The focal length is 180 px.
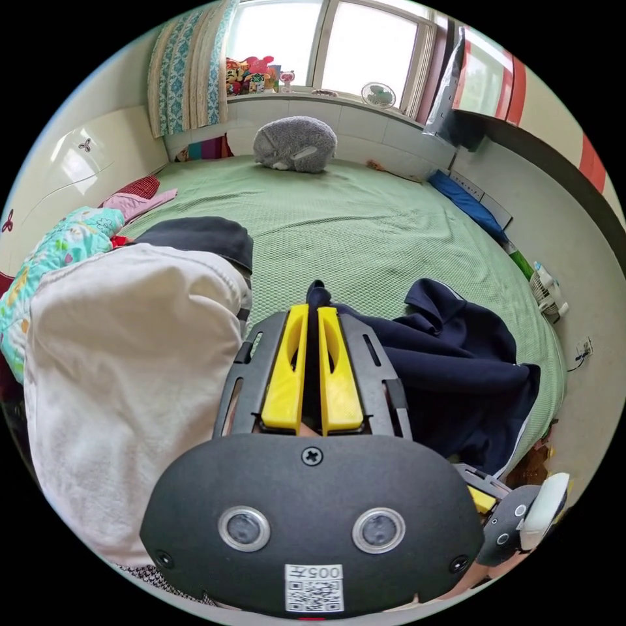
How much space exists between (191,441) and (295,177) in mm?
979

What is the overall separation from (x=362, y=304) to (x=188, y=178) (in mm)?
1124

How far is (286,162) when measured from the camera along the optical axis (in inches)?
29.06

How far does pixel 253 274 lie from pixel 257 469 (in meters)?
0.353

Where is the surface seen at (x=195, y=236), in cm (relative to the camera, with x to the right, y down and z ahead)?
(-12.4, -8.4, 15.5)

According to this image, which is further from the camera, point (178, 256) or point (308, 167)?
point (308, 167)

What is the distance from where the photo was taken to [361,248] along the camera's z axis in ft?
1.459

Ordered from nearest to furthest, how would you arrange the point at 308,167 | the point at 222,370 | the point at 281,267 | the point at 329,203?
1. the point at 222,370
2. the point at 281,267
3. the point at 329,203
4. the point at 308,167

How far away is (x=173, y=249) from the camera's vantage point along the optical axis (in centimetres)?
12.7

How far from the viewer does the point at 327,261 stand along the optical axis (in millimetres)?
402

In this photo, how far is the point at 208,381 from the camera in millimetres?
123

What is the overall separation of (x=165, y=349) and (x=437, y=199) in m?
1.427

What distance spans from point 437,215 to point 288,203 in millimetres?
712

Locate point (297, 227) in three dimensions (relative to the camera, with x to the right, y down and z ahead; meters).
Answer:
(-0.047, -0.243, 0.459)

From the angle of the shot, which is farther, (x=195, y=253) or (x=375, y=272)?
(x=375, y=272)

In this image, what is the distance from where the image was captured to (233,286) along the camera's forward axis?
0.445 feet

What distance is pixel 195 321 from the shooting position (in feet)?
0.376

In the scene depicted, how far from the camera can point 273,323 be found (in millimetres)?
105

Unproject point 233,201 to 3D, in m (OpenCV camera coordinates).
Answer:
(-0.284, -0.406, 0.529)

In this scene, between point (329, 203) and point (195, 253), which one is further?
point (329, 203)

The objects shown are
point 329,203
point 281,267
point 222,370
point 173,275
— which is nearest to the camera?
point 173,275

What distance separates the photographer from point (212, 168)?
0.774 metres

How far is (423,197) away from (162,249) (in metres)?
1.236
